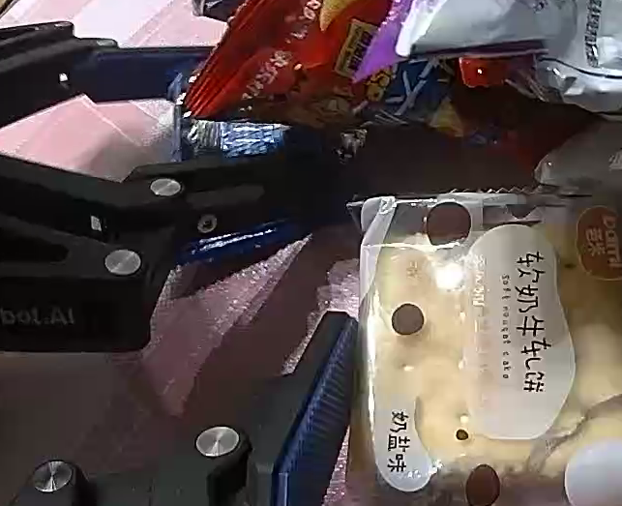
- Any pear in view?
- No.
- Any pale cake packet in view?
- Yes.
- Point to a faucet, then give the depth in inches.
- There isn't a faucet in this view.
